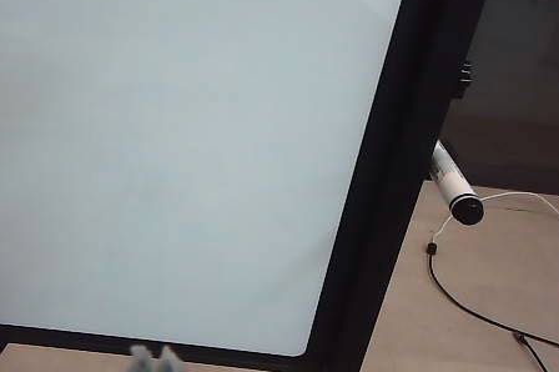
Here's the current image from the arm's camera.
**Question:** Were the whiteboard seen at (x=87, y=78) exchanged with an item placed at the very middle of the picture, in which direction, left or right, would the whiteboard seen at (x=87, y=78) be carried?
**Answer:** Right.

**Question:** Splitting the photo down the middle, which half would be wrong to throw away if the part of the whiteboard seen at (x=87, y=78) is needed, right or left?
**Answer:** Left.

